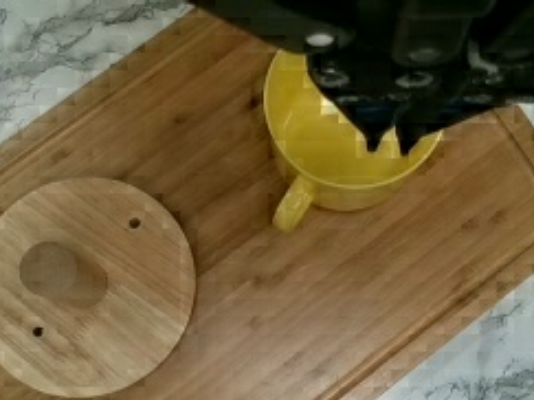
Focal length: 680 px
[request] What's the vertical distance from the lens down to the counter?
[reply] 18.5 in
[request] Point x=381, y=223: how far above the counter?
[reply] 0.6 in
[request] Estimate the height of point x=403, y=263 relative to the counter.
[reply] 0.6 in
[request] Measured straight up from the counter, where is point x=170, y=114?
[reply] 0.6 in
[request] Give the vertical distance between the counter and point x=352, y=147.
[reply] 0.9 in
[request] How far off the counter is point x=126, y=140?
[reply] 0.6 in
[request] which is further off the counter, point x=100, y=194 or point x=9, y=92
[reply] point x=100, y=194
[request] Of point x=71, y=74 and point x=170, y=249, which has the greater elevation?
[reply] point x=170, y=249
